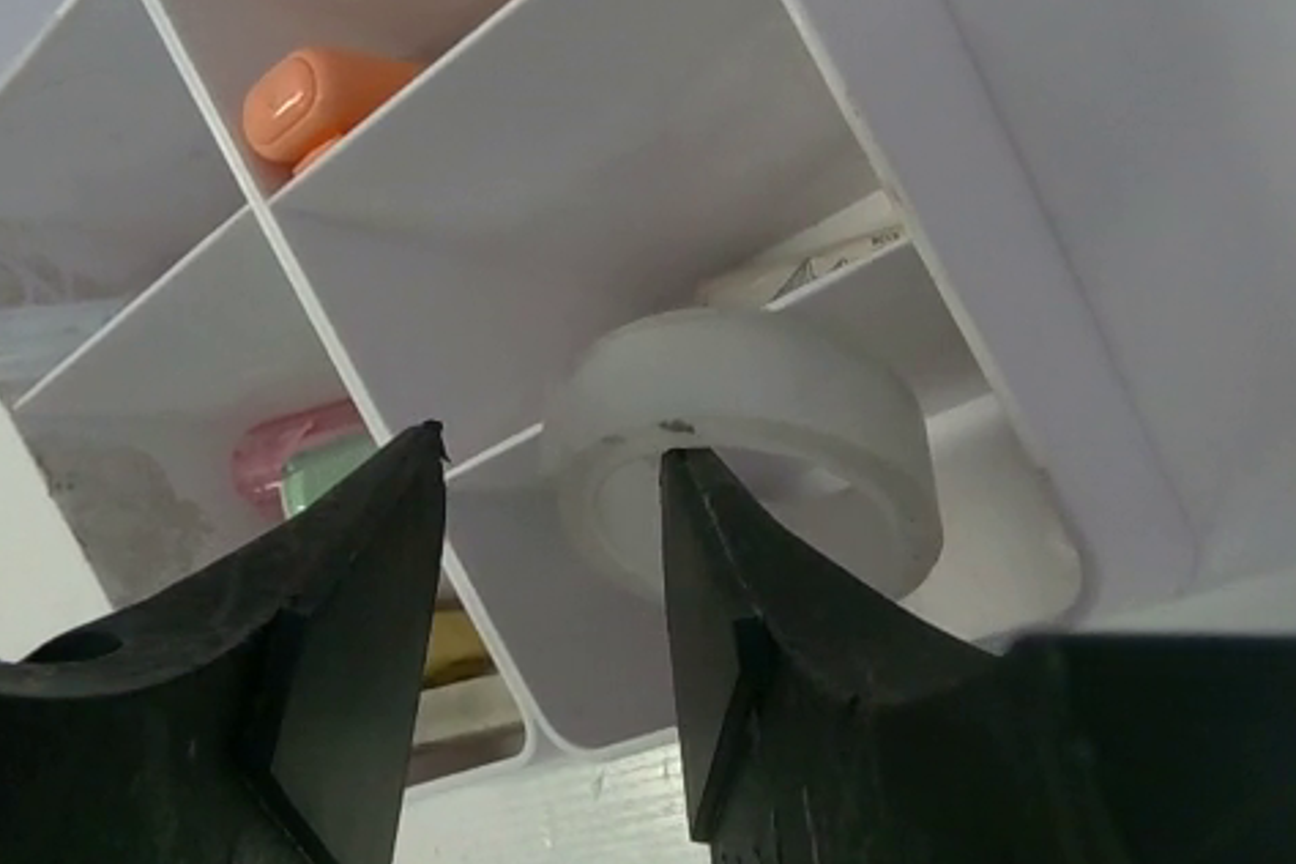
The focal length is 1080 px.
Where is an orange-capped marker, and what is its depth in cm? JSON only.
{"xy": [318, 102], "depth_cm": 17.2}
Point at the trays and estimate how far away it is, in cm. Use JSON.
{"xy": [512, 25], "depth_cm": 15.5}
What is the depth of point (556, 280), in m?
0.232
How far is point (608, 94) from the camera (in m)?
0.175
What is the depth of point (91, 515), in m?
0.236
